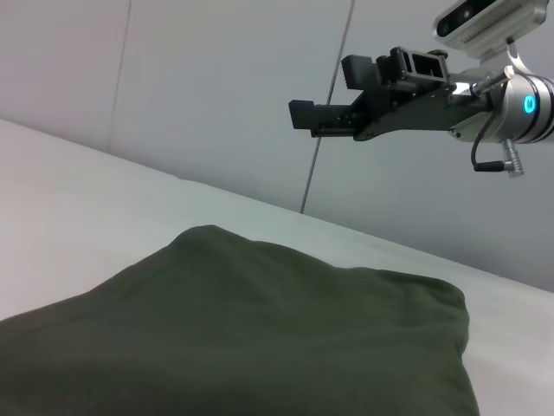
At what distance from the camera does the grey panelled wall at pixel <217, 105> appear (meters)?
0.897 meters
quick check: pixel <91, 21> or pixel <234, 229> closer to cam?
pixel <234, 229>
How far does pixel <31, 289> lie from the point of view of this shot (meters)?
0.349 meters
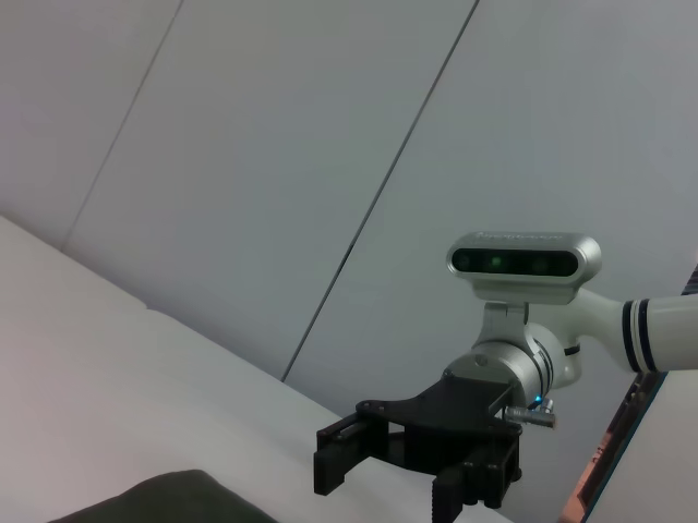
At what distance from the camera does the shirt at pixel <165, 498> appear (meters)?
0.399 meters
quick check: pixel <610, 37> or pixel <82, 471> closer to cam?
pixel <82, 471>
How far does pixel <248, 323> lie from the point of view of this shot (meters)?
0.945 meters
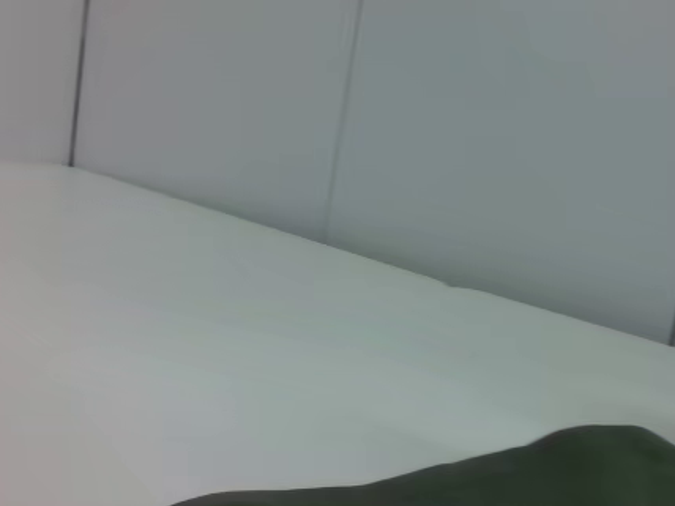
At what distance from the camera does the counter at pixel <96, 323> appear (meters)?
0.607 meters
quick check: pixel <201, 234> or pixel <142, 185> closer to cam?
pixel <201, 234>
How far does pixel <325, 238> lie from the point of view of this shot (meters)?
1.077 meters
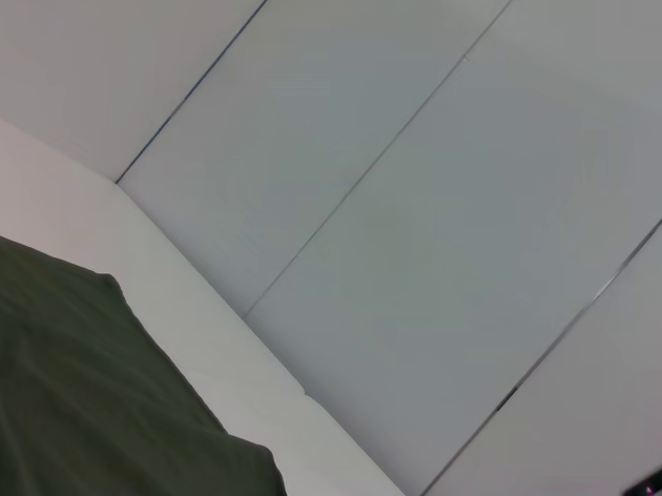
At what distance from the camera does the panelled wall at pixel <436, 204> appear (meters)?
0.995 meters
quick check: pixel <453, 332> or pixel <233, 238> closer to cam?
pixel <453, 332>
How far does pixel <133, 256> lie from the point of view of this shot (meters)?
0.884 meters
